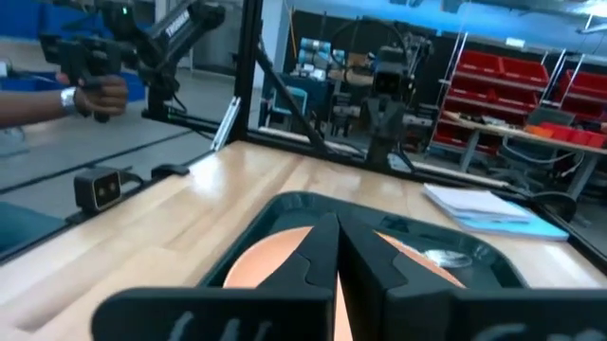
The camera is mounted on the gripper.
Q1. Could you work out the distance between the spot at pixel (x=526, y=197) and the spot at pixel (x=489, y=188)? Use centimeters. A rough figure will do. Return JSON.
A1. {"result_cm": 8}

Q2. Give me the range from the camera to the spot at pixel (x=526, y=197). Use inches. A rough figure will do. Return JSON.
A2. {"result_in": 27}

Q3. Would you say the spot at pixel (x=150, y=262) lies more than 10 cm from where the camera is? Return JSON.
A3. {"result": true}

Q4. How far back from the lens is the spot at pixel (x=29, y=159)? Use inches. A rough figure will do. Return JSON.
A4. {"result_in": 87}

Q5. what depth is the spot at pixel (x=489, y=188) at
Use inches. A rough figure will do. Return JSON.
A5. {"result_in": 29}

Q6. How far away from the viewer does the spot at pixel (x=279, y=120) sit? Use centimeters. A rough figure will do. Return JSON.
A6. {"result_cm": 295}

